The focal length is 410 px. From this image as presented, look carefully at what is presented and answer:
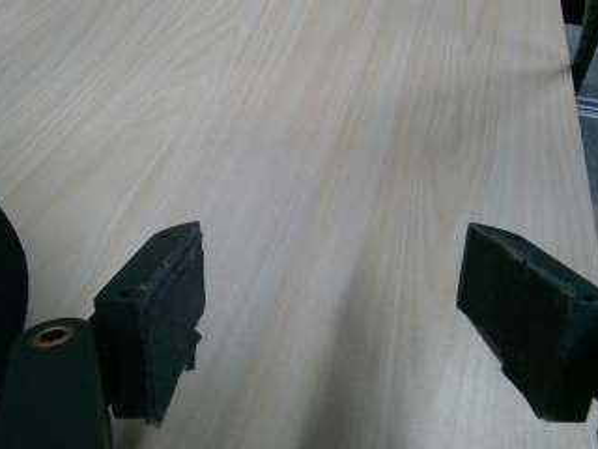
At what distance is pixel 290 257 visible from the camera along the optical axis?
189mm

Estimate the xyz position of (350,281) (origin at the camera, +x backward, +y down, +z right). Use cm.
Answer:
(-18.1, 2.5, 2.3)

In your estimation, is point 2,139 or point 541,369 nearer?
point 541,369

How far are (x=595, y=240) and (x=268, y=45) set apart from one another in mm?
235

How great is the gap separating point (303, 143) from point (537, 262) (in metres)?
0.167

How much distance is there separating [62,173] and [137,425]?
0.146 metres

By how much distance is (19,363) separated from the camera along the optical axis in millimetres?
60

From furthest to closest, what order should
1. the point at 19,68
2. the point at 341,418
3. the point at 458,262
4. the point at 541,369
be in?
the point at 19,68
the point at 458,262
the point at 341,418
the point at 541,369

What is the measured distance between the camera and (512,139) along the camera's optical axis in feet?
0.763

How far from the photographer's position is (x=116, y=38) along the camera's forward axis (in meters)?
0.302

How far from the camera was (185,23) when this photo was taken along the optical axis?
1.025 feet

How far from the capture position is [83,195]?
21.2cm

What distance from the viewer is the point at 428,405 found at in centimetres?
15.1

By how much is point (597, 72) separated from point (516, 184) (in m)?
1.517

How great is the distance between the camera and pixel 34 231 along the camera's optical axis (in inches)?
7.86

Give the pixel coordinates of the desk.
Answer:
[322, 141]

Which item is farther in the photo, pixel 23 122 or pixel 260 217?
pixel 23 122

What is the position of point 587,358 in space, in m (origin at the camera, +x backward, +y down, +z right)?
(-0.071, 0.024, 0.051)
